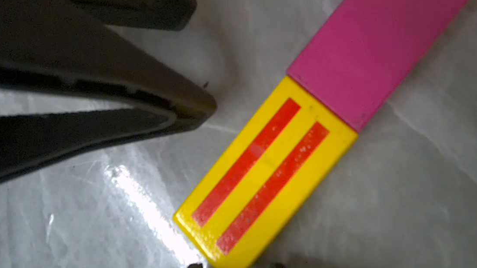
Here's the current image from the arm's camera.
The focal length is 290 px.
I need the width of the yellow block at (295, 139). No need to be exact.
~0.03 m
real length of the yellow block at (295, 139)? No need to be exact.
~0.06 m
